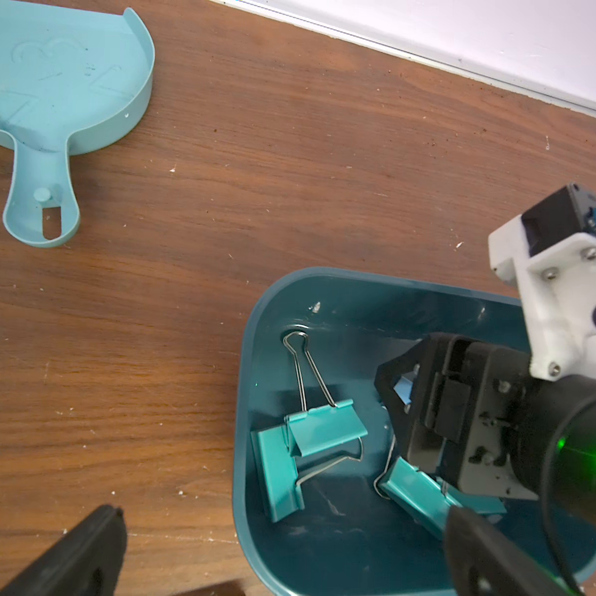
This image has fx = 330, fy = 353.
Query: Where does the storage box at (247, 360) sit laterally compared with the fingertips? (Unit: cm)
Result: 1.7 cm left.
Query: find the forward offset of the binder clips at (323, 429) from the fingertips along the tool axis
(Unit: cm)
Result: 10.7 cm.
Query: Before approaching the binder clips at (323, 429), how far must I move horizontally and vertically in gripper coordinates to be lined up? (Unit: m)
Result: 0.029 m right, 0.076 m down.
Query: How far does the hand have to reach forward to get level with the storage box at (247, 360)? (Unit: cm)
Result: 8.6 cm.
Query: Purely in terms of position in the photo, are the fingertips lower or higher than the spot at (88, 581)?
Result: Higher.
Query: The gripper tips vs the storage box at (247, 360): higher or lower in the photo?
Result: Lower.
